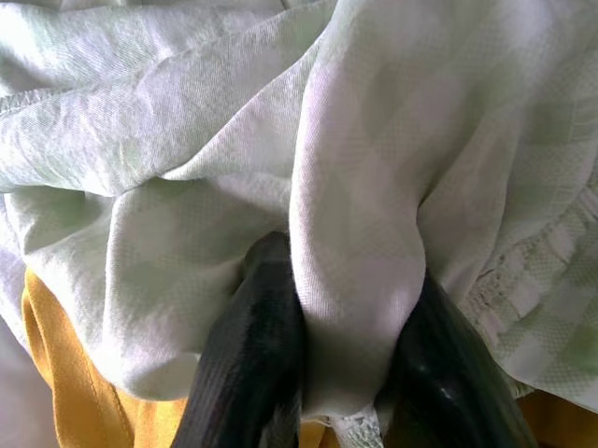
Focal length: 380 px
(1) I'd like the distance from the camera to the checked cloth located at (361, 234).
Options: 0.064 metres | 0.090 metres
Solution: 0.064 metres
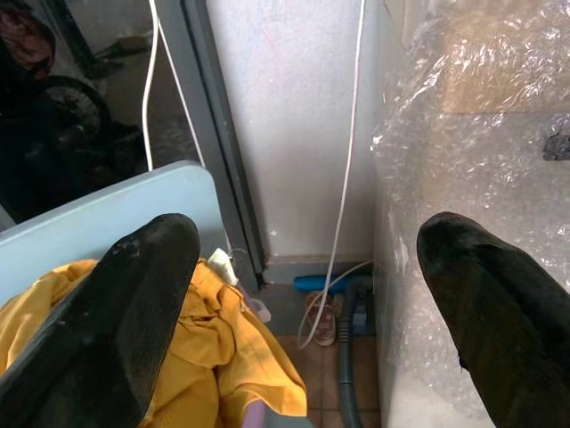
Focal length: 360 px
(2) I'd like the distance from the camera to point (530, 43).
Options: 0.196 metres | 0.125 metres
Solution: 0.196 metres
